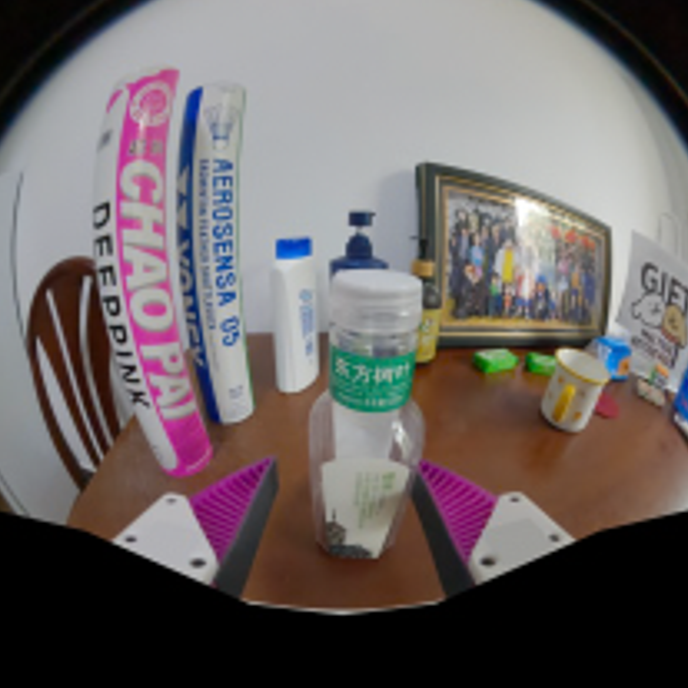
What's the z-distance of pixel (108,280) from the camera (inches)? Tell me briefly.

It's about 5.9 inches away.

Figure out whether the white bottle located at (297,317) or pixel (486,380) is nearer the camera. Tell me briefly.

The white bottle located at (297,317) sits closer.

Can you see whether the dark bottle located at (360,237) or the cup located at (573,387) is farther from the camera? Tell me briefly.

It would be the dark bottle.

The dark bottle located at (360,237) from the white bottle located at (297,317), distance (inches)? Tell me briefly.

Approximately 5.4 inches.

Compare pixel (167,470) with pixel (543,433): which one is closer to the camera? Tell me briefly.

It looks like pixel (167,470) is nearer.

